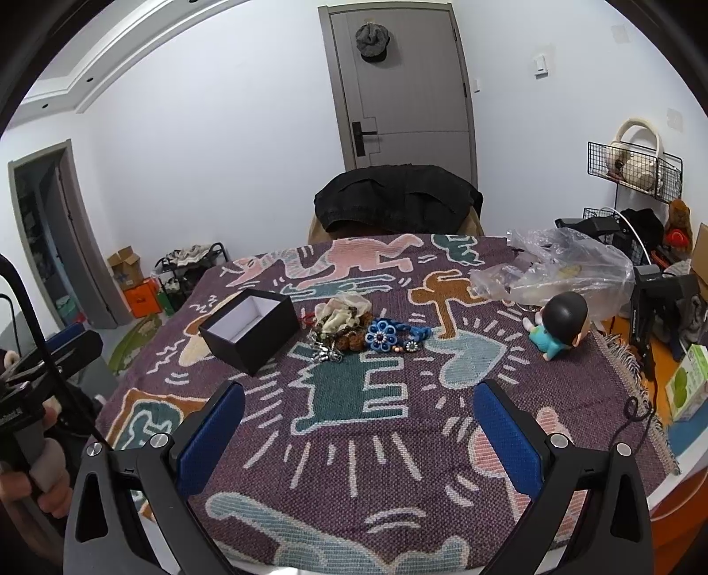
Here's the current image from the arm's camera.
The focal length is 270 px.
If you measured straight from the spot at pixel (182, 138) to the patterned desk at (354, 465) with a ruler, what would you get in cm? Format: JSON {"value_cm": 221.6}
what's the real distance the spot at pixel (228, 217) to the spot at pixel (140, 432)
Give it in cm. Format: JSON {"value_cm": 185.6}
Distance of the spot at pixel (217, 239) relative to the spot at pixel (401, 317) in cm? Format: JSON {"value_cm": 194.5}
Tell me the distance between the spot at pixel (452, 310) and the spot at pixel (221, 465). Give it in cm. Format: JSON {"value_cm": 37.6}
the spot at pixel (452, 310) further from lens than the patterned desk at (354, 465)
Format: JSON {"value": true}
